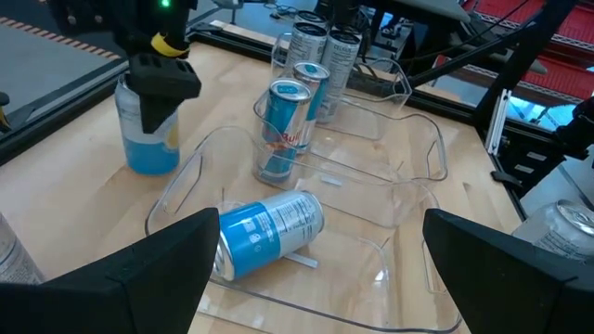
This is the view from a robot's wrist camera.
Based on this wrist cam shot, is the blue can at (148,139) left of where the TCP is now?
yes

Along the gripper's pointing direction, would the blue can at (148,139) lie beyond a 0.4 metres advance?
no

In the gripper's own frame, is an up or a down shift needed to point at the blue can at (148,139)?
down

